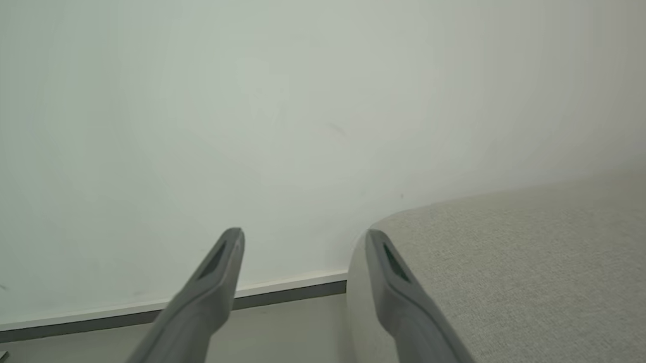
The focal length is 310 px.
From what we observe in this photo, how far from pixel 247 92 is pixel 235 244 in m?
0.573

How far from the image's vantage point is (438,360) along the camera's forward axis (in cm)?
6.1

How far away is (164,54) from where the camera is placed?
0.585m

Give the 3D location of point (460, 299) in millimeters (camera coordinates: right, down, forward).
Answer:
(132, 113, 289)

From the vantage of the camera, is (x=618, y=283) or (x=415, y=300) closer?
(x=415, y=300)

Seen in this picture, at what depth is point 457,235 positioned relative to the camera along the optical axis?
0.375 meters

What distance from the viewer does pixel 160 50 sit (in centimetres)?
58.3

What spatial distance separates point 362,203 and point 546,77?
452mm

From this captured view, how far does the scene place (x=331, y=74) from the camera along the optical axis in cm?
62.5

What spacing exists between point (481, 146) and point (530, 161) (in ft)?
0.427

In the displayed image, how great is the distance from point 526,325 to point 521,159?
22.74 inches

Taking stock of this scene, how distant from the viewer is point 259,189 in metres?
0.689

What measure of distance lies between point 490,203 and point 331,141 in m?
0.341

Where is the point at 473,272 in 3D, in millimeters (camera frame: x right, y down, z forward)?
(154, 93, 313)

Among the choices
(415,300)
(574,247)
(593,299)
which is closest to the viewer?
(415,300)

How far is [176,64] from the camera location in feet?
1.944

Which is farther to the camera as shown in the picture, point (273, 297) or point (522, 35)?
point (273, 297)

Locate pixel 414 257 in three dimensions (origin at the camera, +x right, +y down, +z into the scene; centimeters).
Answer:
(10.9, 9.1, 36.6)

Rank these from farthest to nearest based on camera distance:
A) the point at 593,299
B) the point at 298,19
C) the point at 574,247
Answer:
the point at 298,19, the point at 574,247, the point at 593,299

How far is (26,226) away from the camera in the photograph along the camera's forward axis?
663mm

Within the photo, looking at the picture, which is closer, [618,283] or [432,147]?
[618,283]

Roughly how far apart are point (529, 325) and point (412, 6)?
0.559 meters

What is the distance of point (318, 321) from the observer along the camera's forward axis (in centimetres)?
73.0
